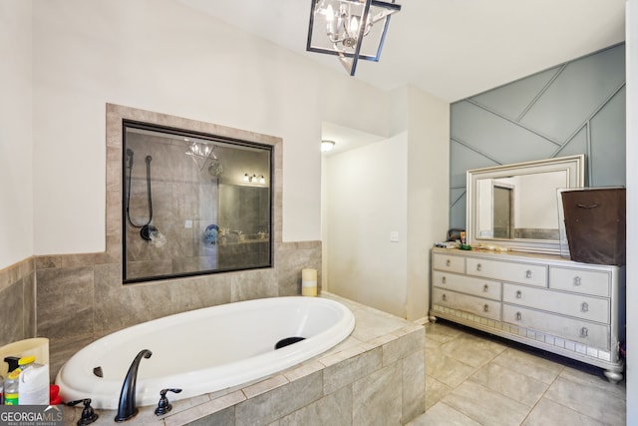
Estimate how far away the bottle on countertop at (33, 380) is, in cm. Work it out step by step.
Opposite edges: (33, 356), (33, 404)
Actual size ≈ 14.5 cm
Size in the image = 404 - 356 = 48 px
Focal length ≈ 260 px
Distance from the camera = focal length · actual size / size in the image = 260 · 14.5 / 48 = 78.5 cm
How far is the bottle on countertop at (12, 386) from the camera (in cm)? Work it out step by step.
Opposite edges: (16, 368), (13, 405)
Actual size ≈ 10.7 cm
Size in the image = √((16 - 13)² + (405 - 368)²) = 37 px
Distance from the camera = focal length · actual size / size in the image = 260 · 10.7 / 37 = 75.2 cm
